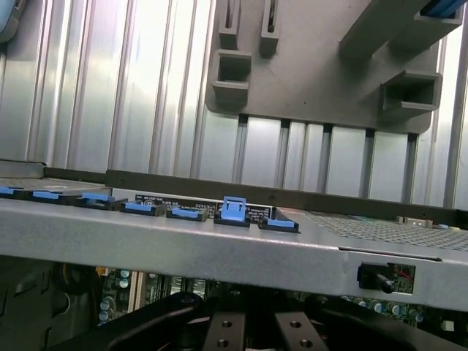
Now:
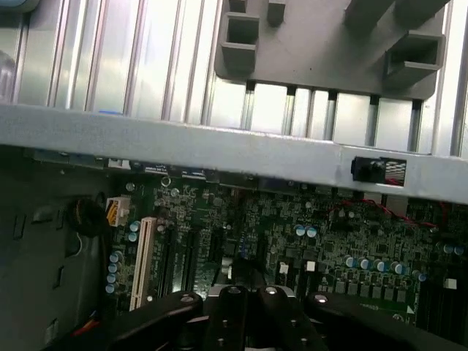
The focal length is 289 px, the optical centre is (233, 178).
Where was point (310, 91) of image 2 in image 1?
[304, 125]
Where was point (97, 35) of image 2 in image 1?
[80, 66]
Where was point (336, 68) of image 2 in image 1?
[330, 101]
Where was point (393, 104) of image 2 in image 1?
[389, 138]
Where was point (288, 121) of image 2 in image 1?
[282, 158]
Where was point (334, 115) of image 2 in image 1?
[329, 151]
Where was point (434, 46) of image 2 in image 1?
[431, 84]
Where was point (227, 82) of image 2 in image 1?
[218, 116]
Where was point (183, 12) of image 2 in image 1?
[171, 42]
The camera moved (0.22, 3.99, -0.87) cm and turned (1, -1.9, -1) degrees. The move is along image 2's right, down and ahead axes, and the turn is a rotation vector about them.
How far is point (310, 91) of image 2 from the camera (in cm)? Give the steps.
Match in image 1: (304, 125)
Lens distortion: small
Without the rotation = (304, 125) rotated by (-1, 1.9, 1) degrees = (315, 131)
Disparity in y = 131 - 91 = 40 px
Pixels from centre = 131 - 178 = -47 px
Depth = (focal length · move down - pixels from centre · move ahead) / disparity = (289 · 3.99 - (-47) · (-0.87)) / 40 = (1153.11 - 40.89) / 40 = 1112.22 / 40 = 27.8 cm
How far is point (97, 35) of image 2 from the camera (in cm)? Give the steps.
Match in image 1: (80, 66)
Lens distortion: small
Without the rotation = (80, 66) rotated by (-1, 1.9, 1) degrees = (95, 71)
Disparity in y = 71 - 35 = 36 px
Pixels from centre = 71 - 178 = -107 px
Depth = (focal length · move down - pixels from centre · move ahead) / disparity = (289 · 3.99 - (-107) · (-0.87)) / 36 = (1153.11 - 93.09) / 36 = 1060.02 / 36 = 29.4 cm
